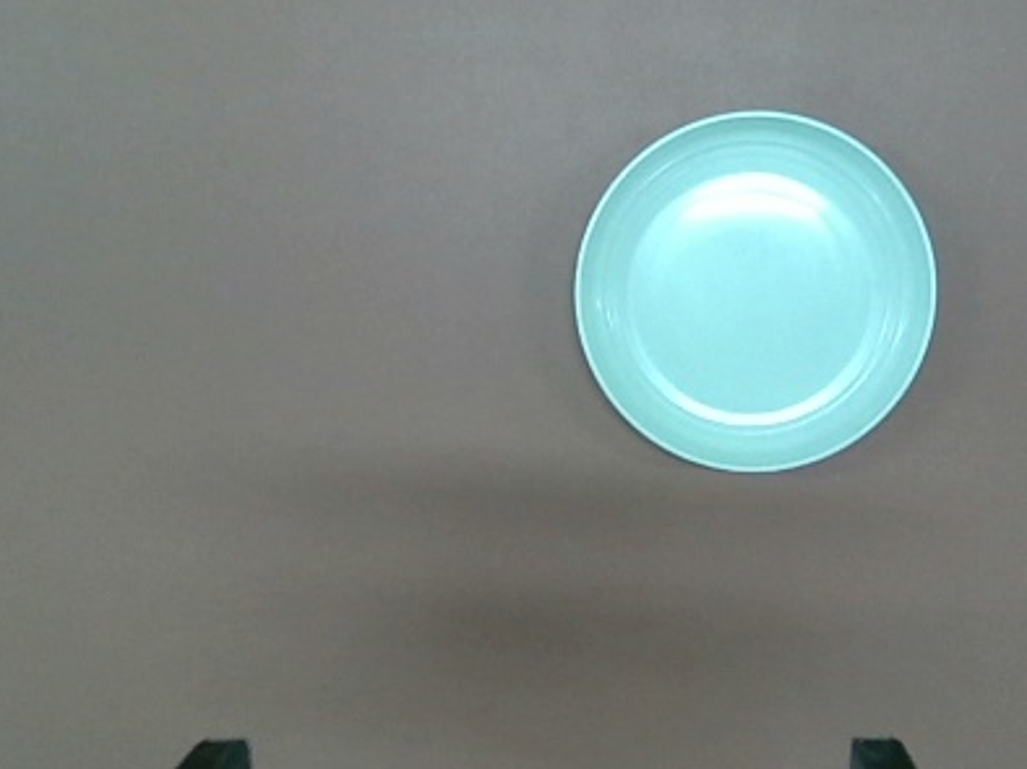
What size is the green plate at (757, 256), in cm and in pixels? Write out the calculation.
Real size ≈ 19.7 cm
Opposite edges: (755, 113), (755, 470)
Apparent size = 470 - 113 = 357 px
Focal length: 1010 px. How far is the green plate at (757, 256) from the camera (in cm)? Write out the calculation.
Distance from the camera = focal length × real size / apparent size = 1010 × 19.7 / 357 = 55.7 cm
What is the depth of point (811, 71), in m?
0.56
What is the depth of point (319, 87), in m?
0.57
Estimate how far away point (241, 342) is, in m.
0.59
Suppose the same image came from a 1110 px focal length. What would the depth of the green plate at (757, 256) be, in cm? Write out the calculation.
Distance from the camera = focal length × real size / apparent size = 1110 × 19.7 / 357 = 61.3 cm
